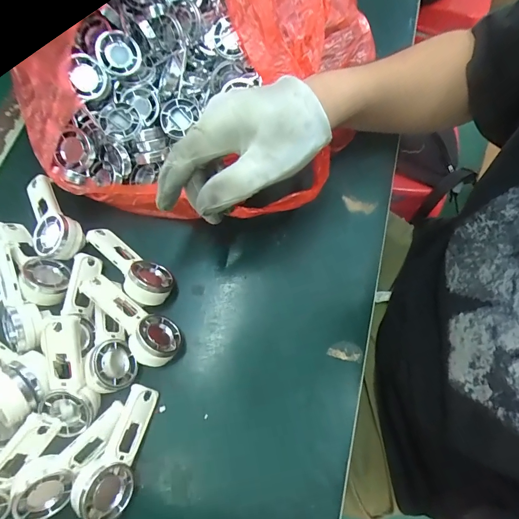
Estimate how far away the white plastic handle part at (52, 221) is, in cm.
31.8
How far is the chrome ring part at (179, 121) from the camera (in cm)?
33.6
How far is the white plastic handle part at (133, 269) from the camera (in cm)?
31.3
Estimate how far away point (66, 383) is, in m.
0.255
